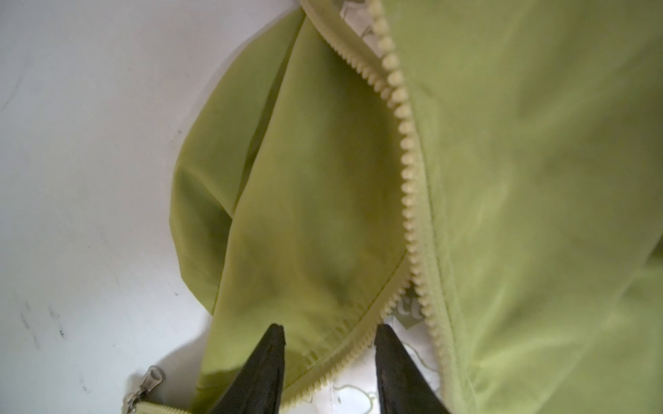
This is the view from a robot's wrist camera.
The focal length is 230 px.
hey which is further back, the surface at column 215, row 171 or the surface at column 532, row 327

surface at column 215, row 171

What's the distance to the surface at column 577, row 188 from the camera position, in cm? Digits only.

9.2

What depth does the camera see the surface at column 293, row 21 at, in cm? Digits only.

11.6

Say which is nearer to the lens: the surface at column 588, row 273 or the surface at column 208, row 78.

surface at column 588, row 273

